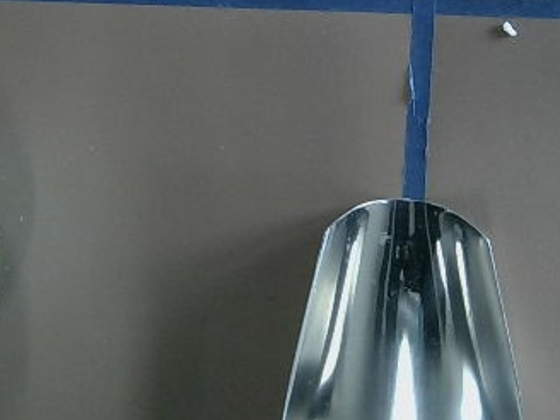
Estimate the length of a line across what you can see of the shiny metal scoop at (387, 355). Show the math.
True span ≈ 9.0 cm
Opposite edges: (296, 355), (511, 355)
Span in pixels = 511 - 296 = 215 px
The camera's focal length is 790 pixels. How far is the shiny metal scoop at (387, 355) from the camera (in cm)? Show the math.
Distance = focal length * true span / span in pixels = 790 * 9.0 / 215 = 33.1 cm
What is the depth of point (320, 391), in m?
0.327
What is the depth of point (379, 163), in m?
0.360
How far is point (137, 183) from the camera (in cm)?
37.3
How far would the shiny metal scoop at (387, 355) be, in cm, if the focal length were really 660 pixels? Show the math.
Distance = focal length * true span / span in pixels = 660 * 9.0 / 215 = 27.6 cm
